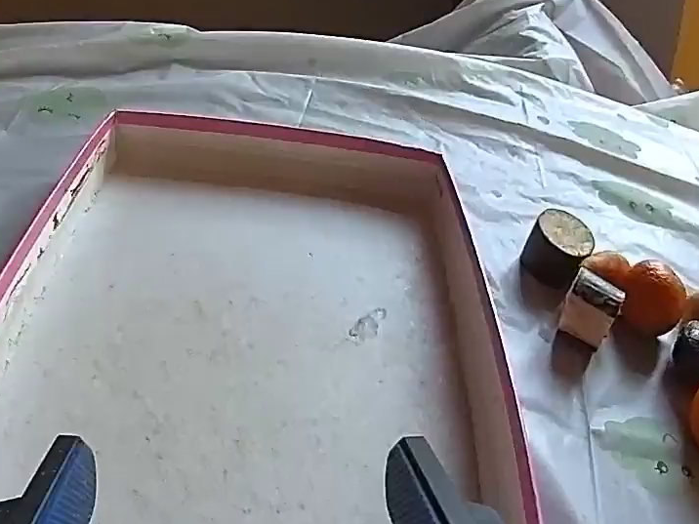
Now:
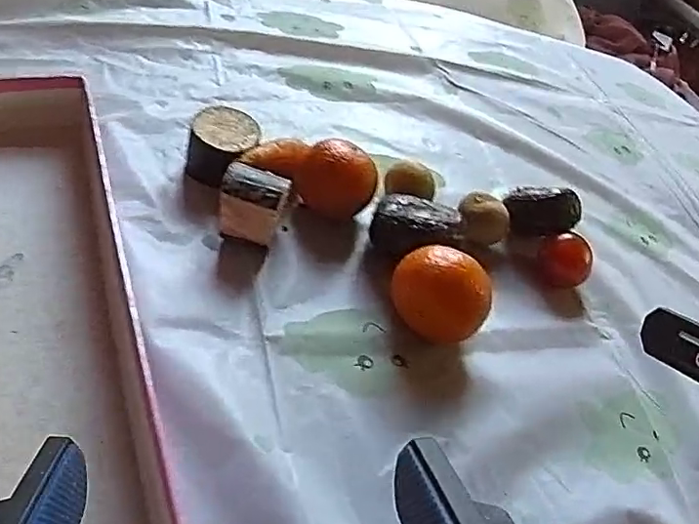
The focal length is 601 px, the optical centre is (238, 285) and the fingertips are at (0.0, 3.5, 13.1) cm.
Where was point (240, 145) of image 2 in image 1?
[579, 251]
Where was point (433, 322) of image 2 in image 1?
out of view
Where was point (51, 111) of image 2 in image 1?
[405, 180]
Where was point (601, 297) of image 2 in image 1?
out of view
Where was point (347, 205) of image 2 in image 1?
[660, 324]
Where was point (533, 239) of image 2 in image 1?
out of view
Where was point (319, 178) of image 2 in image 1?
[642, 294]
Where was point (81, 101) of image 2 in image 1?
[439, 179]
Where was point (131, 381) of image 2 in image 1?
[499, 449]
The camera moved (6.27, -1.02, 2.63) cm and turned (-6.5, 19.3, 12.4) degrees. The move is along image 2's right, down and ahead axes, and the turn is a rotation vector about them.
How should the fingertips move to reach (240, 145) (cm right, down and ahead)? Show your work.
In image 1: (579, 251)
Lens distortion: too large to triangulate
Depth by eye: about 27.3 cm
Right of the camera = (x - centre x) * depth / focal length = (240 - 238) * 27.3 / 601 = 0.1 cm
Down from the camera = (y - centre y) * depth / focal length = (145 - 285) * 27.3 / 601 = -6.4 cm
Offset = (right, down, depth) - fingertips = (0.1, -6.4, 27.3) - (0.0, 3.5, 13.1) = (0.1, -9.9, 14.2) cm
Would the fingertips close on that exact spot? no
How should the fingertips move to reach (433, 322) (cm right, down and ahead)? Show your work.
In image 1: out of view, so can't triangulate
Depth by eye: about 22.0 cm
Right of the camera: about 7.4 cm
Down from the camera: about 1.4 cm
Offset = (right, down, depth) - fingertips = (7.4, 1.4, 22.0) - (0.0, 3.5, 13.1) = (7.4, -2.1, 8.9) cm
Would the fingertips close on that exact spot? no
